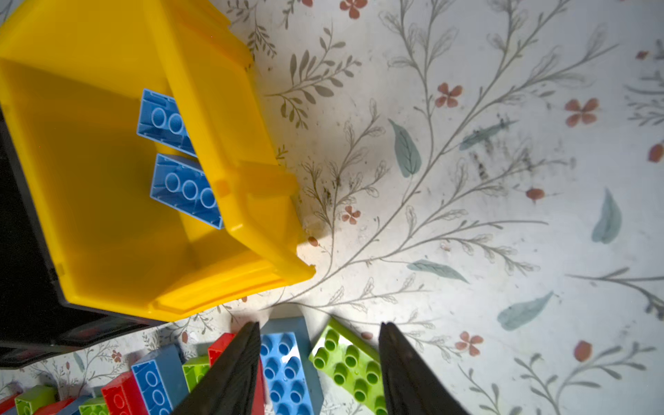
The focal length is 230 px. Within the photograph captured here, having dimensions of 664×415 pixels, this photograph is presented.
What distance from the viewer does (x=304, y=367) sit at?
16.2cm

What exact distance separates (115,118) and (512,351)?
0.311 meters

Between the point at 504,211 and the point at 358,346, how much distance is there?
0.393ft

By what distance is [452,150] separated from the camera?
0.138 meters

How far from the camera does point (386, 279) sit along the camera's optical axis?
156mm

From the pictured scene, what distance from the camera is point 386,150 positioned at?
148mm

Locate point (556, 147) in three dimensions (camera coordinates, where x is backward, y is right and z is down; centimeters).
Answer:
(-12.3, 12.5, -2.8)

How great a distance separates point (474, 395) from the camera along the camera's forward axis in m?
0.146

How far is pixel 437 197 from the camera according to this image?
0.466ft

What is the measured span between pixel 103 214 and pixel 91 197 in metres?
0.012

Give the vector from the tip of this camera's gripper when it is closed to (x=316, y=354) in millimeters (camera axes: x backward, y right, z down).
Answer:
(-68, -5, 48)

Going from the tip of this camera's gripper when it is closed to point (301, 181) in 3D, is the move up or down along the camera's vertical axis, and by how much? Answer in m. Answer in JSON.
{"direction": "up", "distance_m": 0.066}

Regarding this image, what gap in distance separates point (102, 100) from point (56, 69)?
0.028 metres

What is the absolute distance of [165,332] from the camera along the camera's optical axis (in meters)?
0.220

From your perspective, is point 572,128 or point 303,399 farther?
point 303,399

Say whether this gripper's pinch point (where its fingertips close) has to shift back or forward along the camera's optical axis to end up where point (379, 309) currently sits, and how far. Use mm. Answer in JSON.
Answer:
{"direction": "forward", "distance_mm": 64}

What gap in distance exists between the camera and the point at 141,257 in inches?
6.51

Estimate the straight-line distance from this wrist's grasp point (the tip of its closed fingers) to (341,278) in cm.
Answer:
7.1

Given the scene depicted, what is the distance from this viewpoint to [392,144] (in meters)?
0.147

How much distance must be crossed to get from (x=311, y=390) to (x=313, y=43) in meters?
0.223

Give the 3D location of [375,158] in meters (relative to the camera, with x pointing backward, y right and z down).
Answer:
(-0.151, 0.035, -0.027)

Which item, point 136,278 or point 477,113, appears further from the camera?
point 136,278

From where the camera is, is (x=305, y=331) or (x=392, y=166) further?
(x=305, y=331)

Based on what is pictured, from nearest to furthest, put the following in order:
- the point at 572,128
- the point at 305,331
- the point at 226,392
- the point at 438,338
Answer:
1. the point at 226,392
2. the point at 572,128
3. the point at 438,338
4. the point at 305,331

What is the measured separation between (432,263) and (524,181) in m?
0.066

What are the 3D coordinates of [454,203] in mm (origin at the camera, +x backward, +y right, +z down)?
(-140, 80, 0)

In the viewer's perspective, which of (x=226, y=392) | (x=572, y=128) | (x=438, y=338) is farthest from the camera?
(x=438, y=338)
